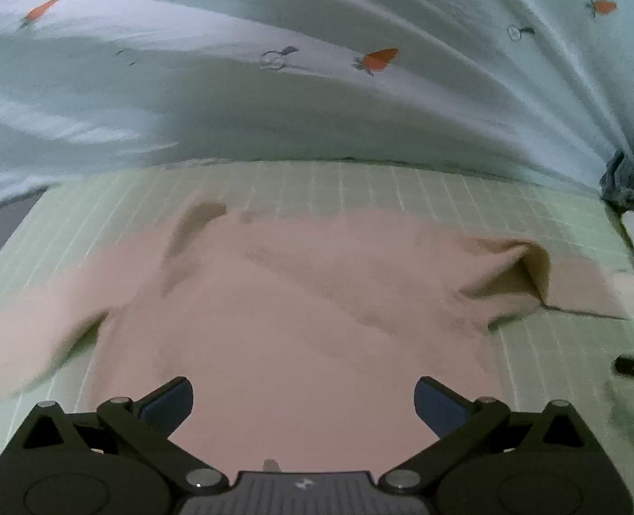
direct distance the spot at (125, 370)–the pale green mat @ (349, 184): 35.2 centimeters
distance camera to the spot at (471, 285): 32.8 centimeters
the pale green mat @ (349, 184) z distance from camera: 44.8 centimeters
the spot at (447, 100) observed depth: 44.0 centimeters
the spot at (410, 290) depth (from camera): 32.6 centimeters
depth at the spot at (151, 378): 24.7 centimeters
